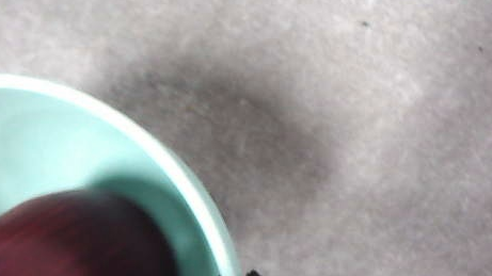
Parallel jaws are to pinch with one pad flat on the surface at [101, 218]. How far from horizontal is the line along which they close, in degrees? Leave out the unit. 20
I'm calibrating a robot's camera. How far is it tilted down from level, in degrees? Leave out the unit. 78
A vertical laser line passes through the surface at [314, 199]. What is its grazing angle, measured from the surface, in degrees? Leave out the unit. 90
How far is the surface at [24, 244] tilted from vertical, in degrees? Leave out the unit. 33
